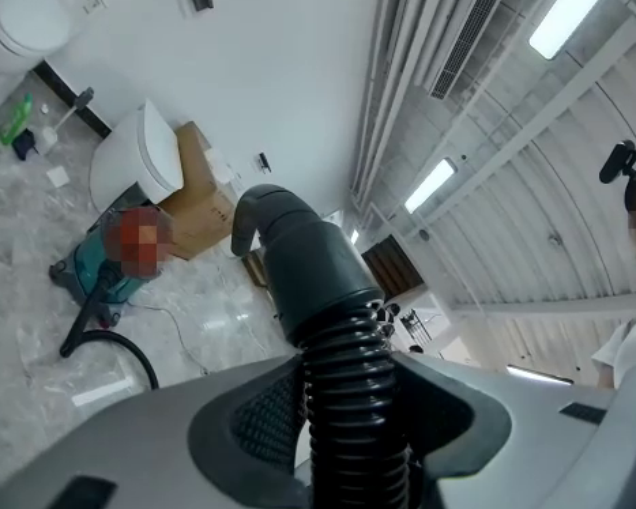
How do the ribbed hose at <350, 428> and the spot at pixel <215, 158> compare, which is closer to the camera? ribbed hose at <350, 428>
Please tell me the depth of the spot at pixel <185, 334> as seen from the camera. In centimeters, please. 115.7
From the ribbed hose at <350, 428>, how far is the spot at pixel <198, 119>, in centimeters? 211.0
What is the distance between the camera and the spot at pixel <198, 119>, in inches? 57.3
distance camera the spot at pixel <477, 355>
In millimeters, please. 3156
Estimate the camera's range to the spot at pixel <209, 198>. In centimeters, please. 123.7
